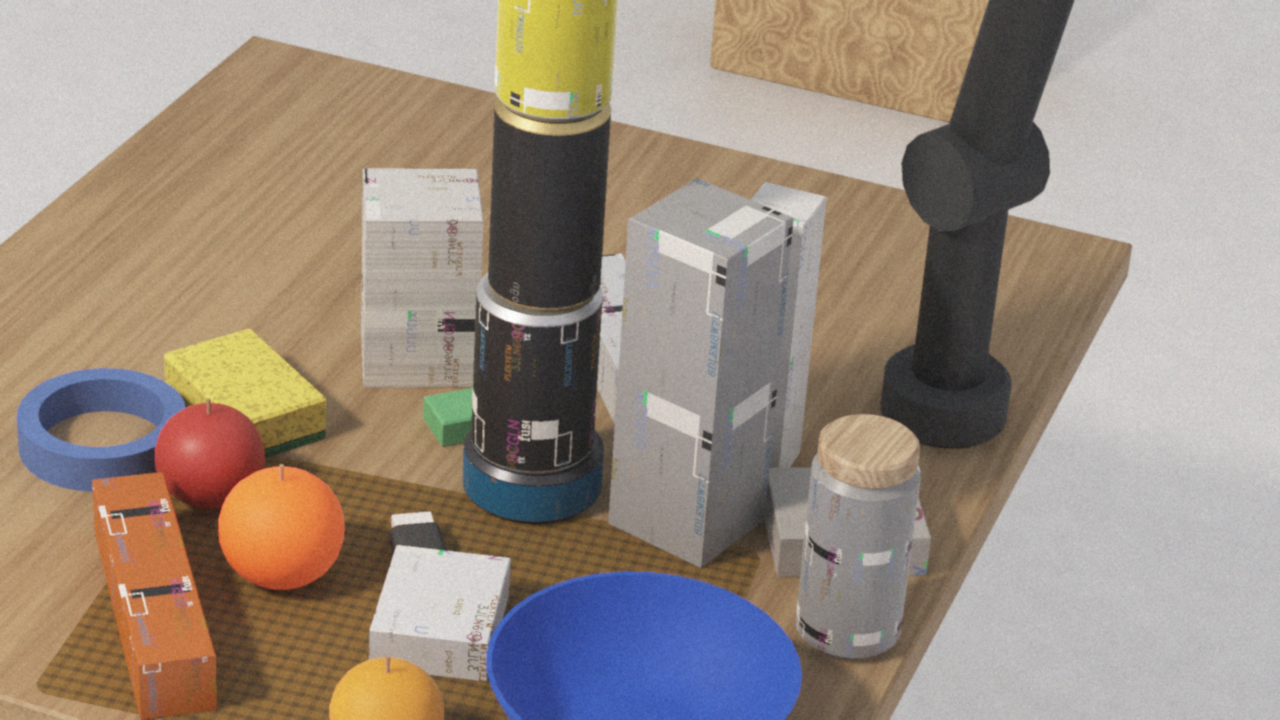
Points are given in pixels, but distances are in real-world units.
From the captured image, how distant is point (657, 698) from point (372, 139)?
2.232 ft

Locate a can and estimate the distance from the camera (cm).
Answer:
(534,383), 178.6 cm

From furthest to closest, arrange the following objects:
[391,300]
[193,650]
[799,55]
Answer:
[799,55]
[391,300]
[193,650]

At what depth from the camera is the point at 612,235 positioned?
2147 millimetres

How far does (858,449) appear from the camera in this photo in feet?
5.541

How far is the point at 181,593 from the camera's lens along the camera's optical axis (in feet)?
5.574

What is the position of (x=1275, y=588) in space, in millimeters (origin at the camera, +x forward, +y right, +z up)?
(2888, 598, -215)

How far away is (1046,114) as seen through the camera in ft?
12.132

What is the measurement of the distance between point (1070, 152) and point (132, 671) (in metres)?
2.132

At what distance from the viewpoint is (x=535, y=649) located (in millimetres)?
1690

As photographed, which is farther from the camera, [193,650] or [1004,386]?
[1004,386]

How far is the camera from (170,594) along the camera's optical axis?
1.698m

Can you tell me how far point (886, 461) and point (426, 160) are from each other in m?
0.648

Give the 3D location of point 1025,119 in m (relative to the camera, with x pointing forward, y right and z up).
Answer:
(1.829, 0.230, 0.143)

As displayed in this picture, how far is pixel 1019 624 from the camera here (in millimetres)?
2816

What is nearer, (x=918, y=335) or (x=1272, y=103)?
(x=918, y=335)

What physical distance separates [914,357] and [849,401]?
60mm

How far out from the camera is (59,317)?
2011 millimetres
